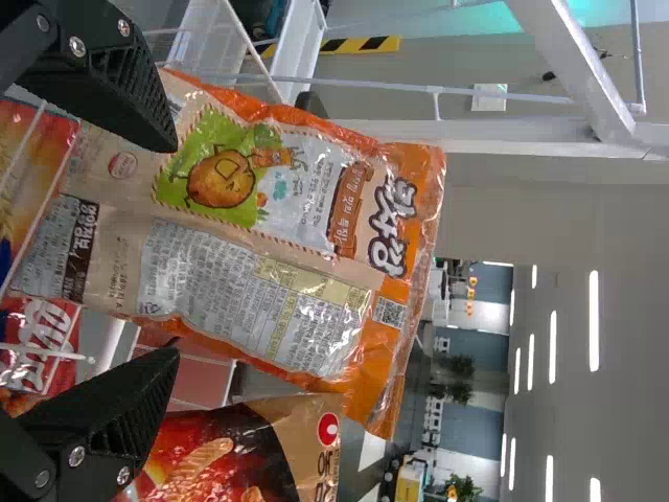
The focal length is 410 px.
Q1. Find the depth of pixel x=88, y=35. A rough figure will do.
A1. Maybe 4 in.

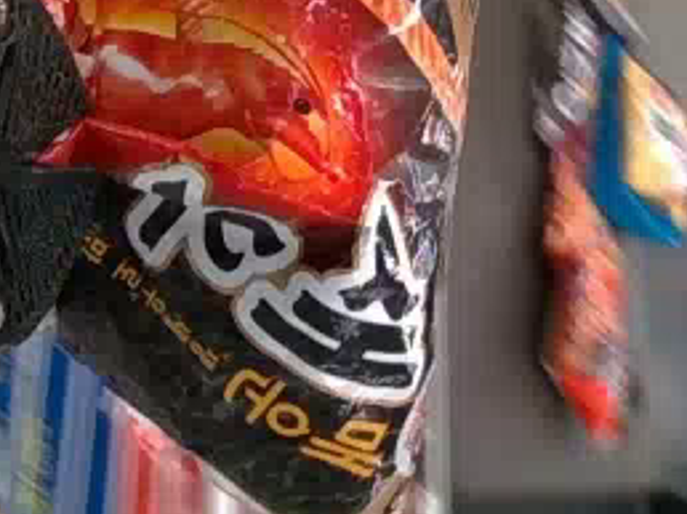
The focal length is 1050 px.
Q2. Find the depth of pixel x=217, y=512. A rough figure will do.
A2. Maybe 18 in.

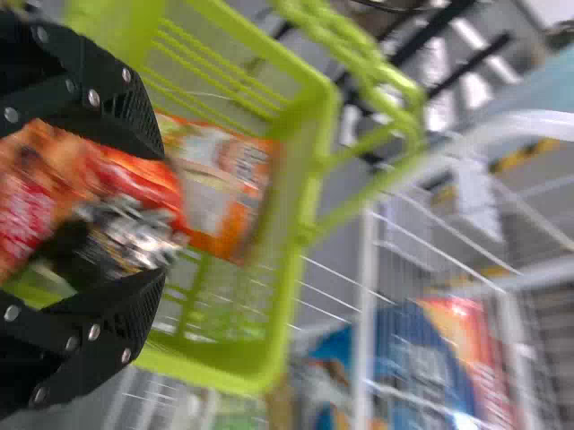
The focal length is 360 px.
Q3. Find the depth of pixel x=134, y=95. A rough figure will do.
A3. Maybe 6 in.

